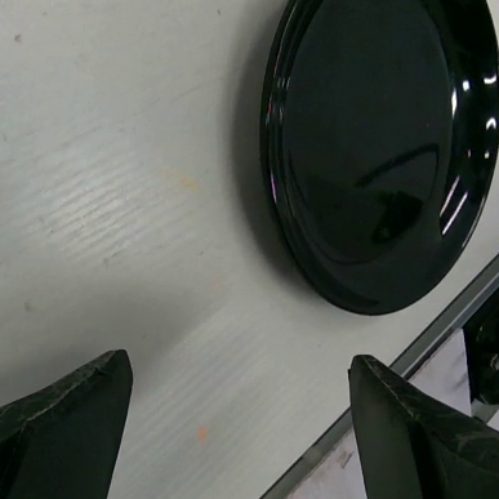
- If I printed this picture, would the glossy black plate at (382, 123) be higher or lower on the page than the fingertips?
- Higher
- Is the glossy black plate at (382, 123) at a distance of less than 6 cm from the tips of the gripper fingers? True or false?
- False
